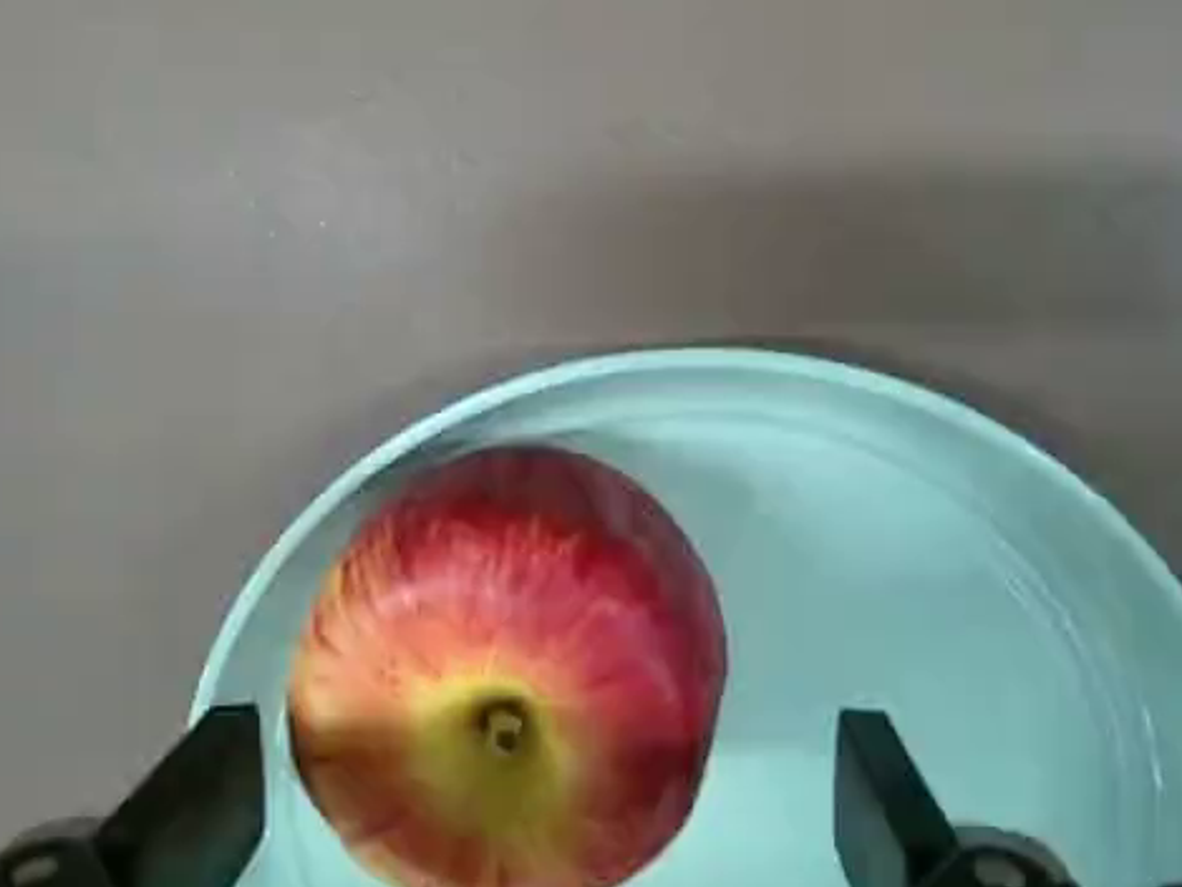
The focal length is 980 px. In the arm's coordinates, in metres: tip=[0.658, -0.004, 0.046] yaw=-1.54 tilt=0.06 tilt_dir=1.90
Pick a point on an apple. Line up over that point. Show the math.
Apple: at (510, 671)
Going straight down, the gripper lands at: (555, 724)
Error right in the picture ≈ -0.005 m
Error up in the picture ≈ 0.015 m
Picture right, in the arm's axes = (cos(yaw), sin(yaw)) = (cos(-1.54), sin(-1.54)) = (0.031, -1.000)
Picture up, in the arm's axes = (-sin(yaw), cos(yaw)) = (1.000, 0.031)
Move = error right * picture right + error up * picture up = -0.005 * (0.031, -1.000) + 0.015 * (1.000, 0.031) = (0.015, 0.005) m
New position = tip + move = (0.658, -0.004) + (0.015, 0.005) = (0.673, 0.001) m
Length of the move = sqrt(0.015^2 + 0.005^2) = 0.016 m
Lined up to begin with (within 0.02 m)? 0.016 < 0.02, so yes
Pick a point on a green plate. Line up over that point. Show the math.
Green plate: at (913, 568)
Going straight down, the gripper lands at: (555, 724)
Error right in the picture ≈ 0.064 m
Error up in the picture ≈ 0.016 m
Picture right, in the arm's axes = (cos(yaw), sin(yaw)) = (cos(-1.54), sin(-1.54)) = (0.031, -1.000)
Picture up, in the arm's axes = (-sin(yaw), cos(yaw)) = (1.000, 0.031)
Move = error right * picture right + error up * picture up = 0.064 * (0.031, -1.000) + 0.016 * (1.000, 0.031) = (0.018, -0.064) m
New position = tip + move = (0.658, -0.004) + (0.018, -0.064) = (0.676, -0.068) m
Length of the move = sqrt(0.018^2 + (-0.064)^2) = 0.066 m
Lined up to begin with (within 0.02 m)? 0.066 >= 0.02, so no
